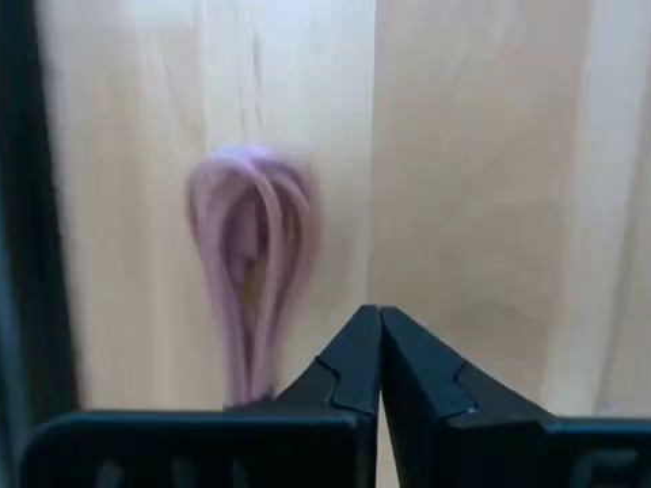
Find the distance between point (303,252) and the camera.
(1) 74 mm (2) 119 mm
(2)
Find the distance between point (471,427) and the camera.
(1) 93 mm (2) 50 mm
(2)
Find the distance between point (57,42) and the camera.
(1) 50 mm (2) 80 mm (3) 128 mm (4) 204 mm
(3)
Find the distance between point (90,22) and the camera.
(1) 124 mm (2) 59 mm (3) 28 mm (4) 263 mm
(1)
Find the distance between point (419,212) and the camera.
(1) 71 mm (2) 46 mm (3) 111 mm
(3)
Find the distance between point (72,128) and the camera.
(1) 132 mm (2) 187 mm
(1)
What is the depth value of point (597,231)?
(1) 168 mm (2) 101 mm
(2)
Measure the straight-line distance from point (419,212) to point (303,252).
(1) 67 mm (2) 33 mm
(2)
